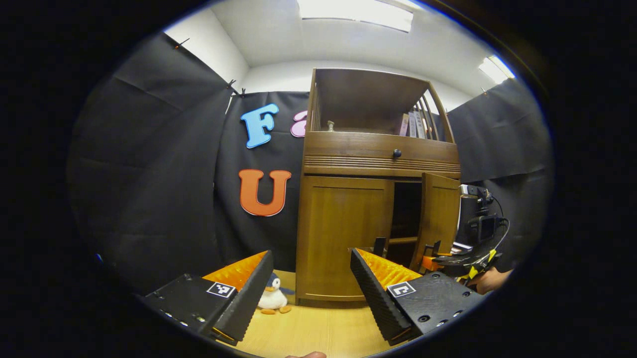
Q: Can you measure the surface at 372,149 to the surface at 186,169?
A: Roughly 32.2 inches.
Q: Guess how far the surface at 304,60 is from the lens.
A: Roughly 50.4 inches from the viewpoint.
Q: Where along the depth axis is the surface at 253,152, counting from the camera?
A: About 35.3 inches from the camera.
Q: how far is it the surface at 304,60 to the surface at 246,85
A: The distance is about 28.2 inches.
